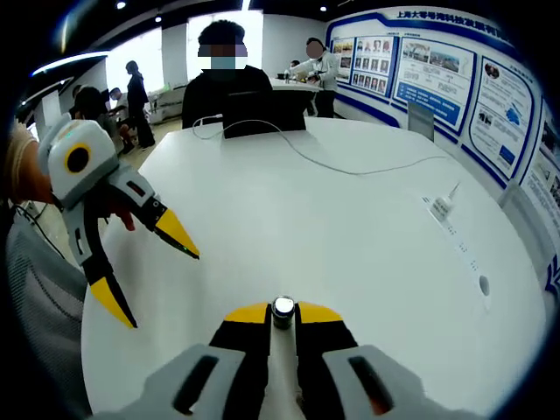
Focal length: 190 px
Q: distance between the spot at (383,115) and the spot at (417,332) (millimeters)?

2961

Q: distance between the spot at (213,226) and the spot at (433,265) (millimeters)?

304

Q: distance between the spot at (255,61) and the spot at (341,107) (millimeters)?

2154

